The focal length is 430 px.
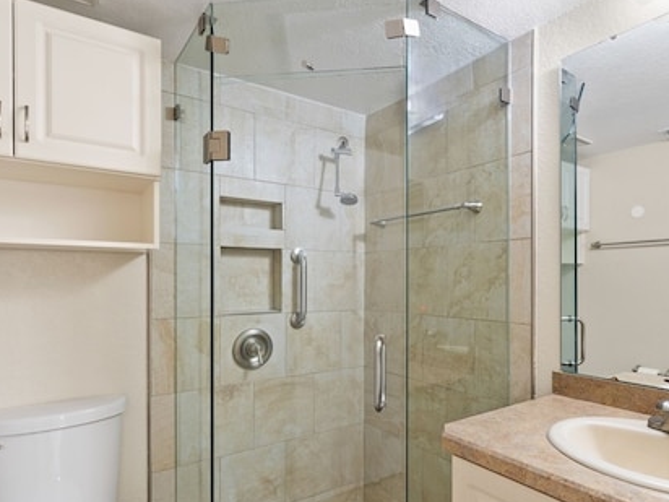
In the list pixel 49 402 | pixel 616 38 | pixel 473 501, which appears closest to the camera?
pixel 473 501

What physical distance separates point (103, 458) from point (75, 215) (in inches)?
37.1

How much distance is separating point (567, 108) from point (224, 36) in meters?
1.32

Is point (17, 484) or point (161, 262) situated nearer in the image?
point (17, 484)

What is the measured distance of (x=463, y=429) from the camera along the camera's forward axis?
1173mm

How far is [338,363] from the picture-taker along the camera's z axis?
2037mm

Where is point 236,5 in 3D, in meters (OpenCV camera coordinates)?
(-0.34, -0.89, 1.71)

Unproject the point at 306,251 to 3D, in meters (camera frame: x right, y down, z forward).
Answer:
(-0.11, 0.01, 1.98)

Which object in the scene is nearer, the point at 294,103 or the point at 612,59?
the point at 612,59

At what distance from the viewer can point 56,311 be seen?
177 cm

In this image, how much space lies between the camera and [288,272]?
194cm

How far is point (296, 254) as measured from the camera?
196cm

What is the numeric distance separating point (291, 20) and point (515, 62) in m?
0.91

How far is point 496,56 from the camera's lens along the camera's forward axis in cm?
180

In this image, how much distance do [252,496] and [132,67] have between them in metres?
1.78

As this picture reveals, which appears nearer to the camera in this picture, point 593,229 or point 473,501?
point 473,501

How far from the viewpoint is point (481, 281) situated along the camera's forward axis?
1.75m

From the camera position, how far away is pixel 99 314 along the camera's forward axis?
5.99 feet

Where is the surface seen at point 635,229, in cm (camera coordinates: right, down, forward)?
(103, -7, 135)

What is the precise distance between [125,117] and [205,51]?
1.31 ft

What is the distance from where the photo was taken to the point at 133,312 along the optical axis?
1.88 meters

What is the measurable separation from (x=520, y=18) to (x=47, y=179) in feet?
6.22

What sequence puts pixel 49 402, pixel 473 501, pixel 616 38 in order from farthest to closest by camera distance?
1. pixel 49 402
2. pixel 616 38
3. pixel 473 501
